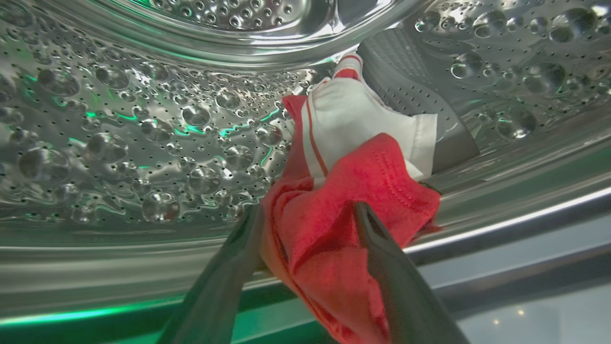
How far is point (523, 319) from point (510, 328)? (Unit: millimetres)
23 mm.

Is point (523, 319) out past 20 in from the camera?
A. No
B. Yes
A

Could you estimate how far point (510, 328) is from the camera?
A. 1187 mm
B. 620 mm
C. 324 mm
C

